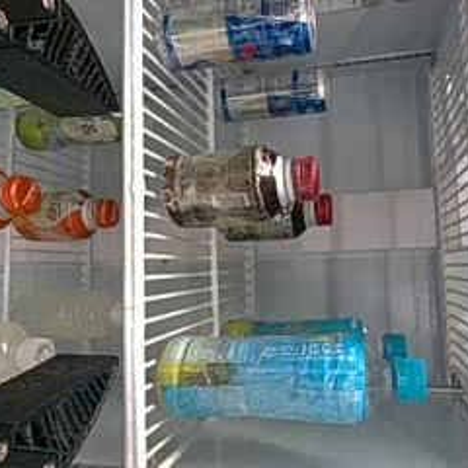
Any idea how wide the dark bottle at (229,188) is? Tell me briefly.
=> Looks like 5.7 cm.
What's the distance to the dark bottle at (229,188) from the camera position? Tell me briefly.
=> Estimated at 33.3 cm.
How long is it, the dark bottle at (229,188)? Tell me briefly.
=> Somewhere around 12.9 cm.
